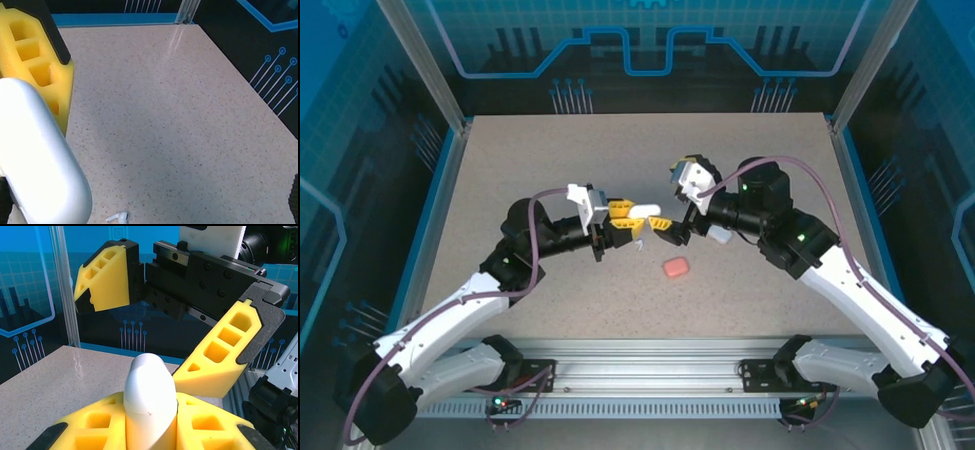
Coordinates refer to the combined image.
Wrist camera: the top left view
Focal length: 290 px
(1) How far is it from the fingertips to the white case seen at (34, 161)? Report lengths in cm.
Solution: 3.8
